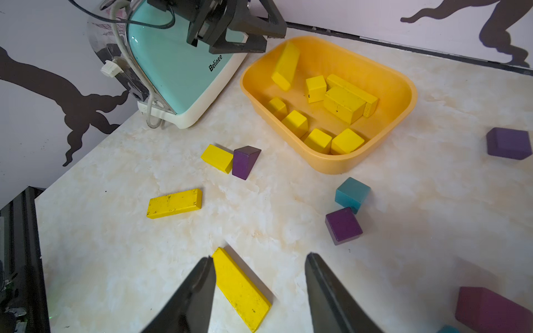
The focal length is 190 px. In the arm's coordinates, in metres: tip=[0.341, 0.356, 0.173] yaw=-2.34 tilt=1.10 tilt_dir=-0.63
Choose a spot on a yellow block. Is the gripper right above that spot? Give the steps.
Yellow block: at (240, 287)
Spot straight below the gripper: (293, 286)
Error right in the picture ≈ -0.061 m
Error up in the picture ≈ -0.002 m
Picture right, in the arm's axes = (cos(yaw), sin(yaw)) = (cos(-2.34), sin(-2.34)) = (-0.696, -0.718)
Picture up, in the arm's axes = (-sin(yaw), cos(yaw)) = (0.718, -0.696)
Move = error right * picture right + error up * picture up = -0.061 * (-0.696, -0.718) + (-0.002) * (0.718, -0.696) = (0.041, 0.045) m
New position = tip + move = (0.341, 0.356) + (0.041, 0.045) = (0.382, 0.401) m
Distance to move = sqrt(0.041^2 + 0.045^2) = 0.061 m
Lined up (within 0.02 m)? 0.061 >= 0.02, so no
